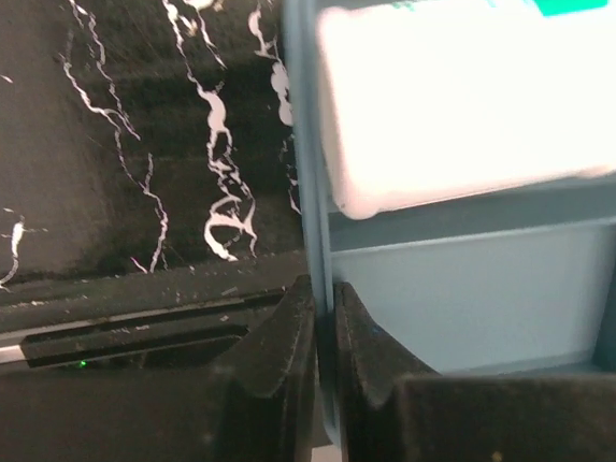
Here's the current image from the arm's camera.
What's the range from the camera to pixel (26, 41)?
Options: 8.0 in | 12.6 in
8.0 in
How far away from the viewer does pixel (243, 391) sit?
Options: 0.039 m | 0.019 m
0.039 m
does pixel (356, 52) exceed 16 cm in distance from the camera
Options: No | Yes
No
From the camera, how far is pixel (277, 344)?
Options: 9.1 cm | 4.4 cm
9.1 cm
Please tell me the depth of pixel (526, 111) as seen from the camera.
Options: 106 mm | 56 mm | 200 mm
106 mm
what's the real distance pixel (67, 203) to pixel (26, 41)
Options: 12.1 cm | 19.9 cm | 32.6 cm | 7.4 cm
7.4 cm
